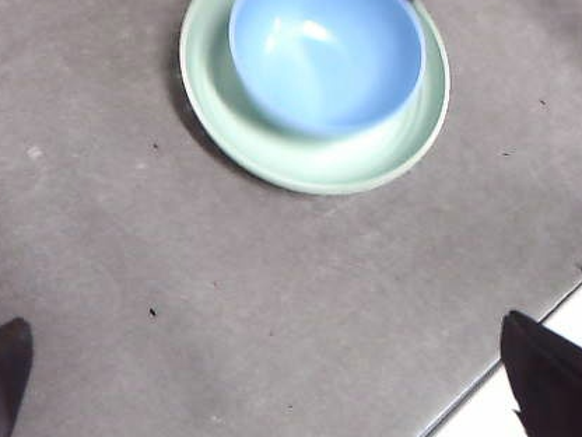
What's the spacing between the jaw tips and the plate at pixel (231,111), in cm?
35.4cm
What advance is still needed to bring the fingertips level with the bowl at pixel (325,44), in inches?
16.4in
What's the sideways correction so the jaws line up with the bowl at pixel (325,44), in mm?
44mm to the right
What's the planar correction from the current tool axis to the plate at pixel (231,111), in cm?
2.9cm to the left, then 4.5cm down
